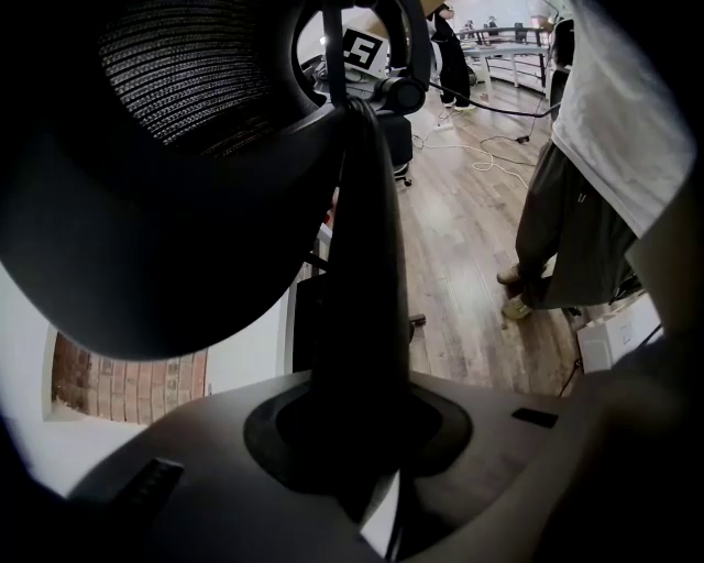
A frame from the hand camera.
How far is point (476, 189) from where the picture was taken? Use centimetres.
104.0
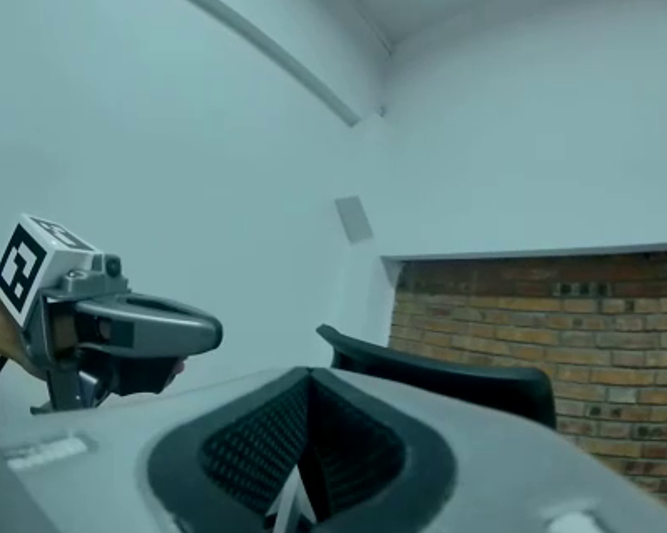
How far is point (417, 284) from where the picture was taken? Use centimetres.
125.4
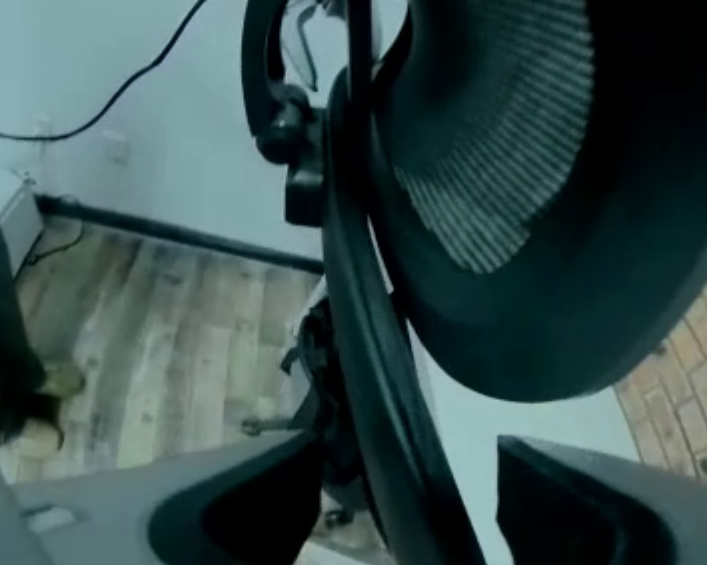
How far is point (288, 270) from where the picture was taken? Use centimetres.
141.7
